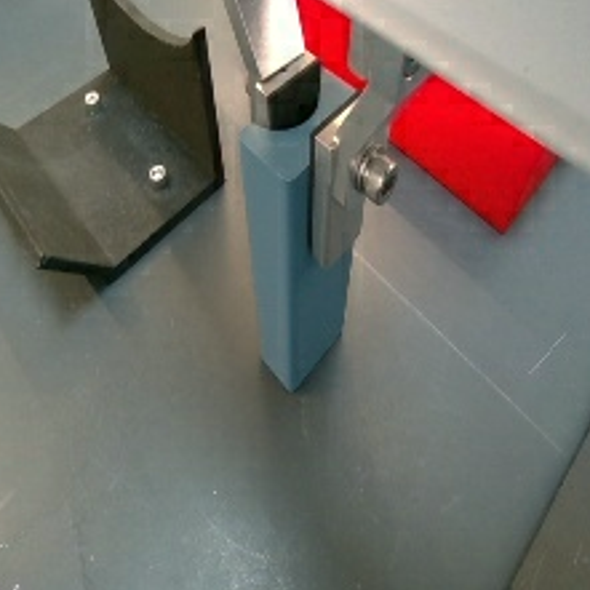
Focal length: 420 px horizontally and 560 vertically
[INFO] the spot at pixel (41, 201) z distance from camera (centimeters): 22.1
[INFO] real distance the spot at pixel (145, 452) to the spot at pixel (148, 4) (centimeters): 29.0
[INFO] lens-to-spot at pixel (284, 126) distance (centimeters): 13.5
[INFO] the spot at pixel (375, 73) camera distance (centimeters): 10.6
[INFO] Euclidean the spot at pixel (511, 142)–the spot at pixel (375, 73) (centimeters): 13.9
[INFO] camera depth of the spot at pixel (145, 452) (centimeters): 18.5
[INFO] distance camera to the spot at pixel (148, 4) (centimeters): 34.5
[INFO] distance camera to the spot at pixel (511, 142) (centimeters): 21.2
